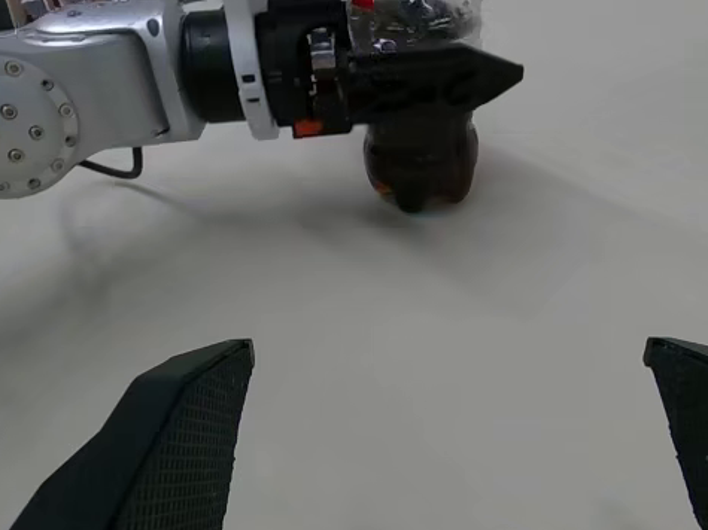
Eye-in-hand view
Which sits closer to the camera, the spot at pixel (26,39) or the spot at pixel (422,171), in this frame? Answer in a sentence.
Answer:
That would be the spot at pixel (26,39).
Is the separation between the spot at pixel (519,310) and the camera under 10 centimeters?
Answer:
no
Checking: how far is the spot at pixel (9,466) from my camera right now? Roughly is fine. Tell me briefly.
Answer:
Approximately 24 centimeters.
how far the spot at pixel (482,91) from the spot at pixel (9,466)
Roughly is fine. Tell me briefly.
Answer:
Approximately 25 centimeters.
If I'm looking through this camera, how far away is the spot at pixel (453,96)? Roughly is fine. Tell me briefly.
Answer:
Somewhere near 26 centimeters.
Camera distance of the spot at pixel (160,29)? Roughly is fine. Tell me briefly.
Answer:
Estimated at 26 centimeters.
